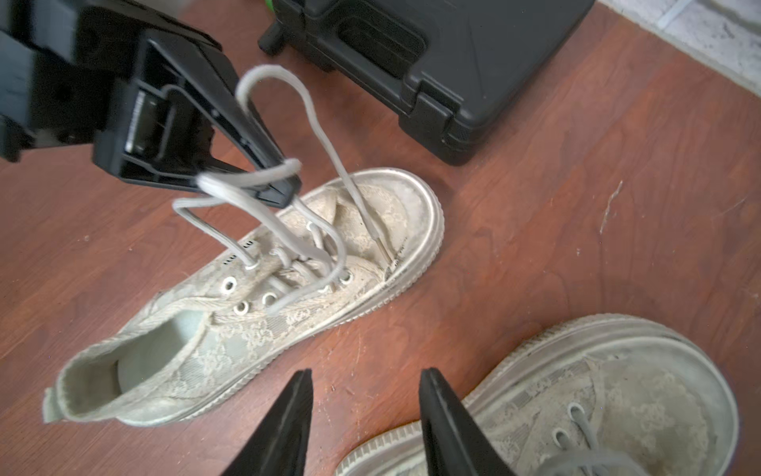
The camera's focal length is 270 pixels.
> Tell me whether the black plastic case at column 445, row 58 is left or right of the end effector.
right
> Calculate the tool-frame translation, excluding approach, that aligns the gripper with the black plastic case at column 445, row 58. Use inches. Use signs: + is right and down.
(2.1, -4.2)
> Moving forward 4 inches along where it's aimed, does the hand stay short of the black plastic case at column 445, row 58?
Yes
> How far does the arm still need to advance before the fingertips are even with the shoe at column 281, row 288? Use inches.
2.5
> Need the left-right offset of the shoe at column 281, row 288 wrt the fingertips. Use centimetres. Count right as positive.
-5.1
